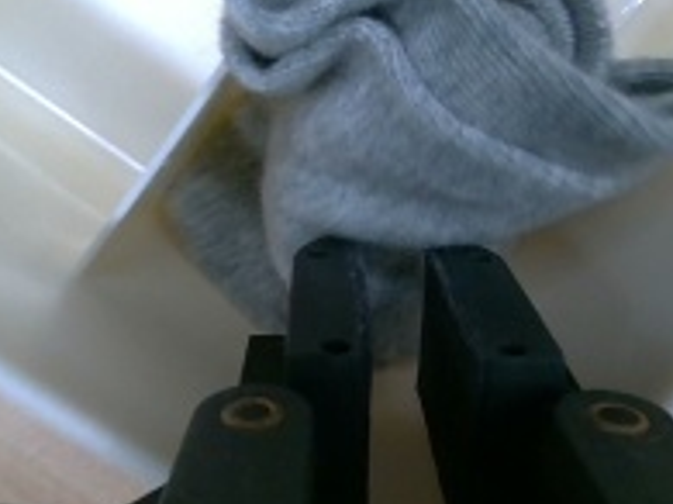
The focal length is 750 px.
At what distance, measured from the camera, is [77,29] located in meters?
0.139

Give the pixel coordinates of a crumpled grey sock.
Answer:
(429, 84)

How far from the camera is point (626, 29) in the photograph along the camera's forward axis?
0.143m

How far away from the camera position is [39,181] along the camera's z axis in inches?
4.86

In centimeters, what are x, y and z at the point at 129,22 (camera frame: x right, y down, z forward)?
(-3.8, -4.2, 13.9)

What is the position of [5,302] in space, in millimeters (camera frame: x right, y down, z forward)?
(-38, 6, 84)

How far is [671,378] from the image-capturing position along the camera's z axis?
0.230 ft

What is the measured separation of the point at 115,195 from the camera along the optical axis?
13.9 centimetres

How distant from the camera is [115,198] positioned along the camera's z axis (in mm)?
138

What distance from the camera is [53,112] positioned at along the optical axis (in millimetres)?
141

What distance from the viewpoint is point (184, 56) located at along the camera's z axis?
141 millimetres
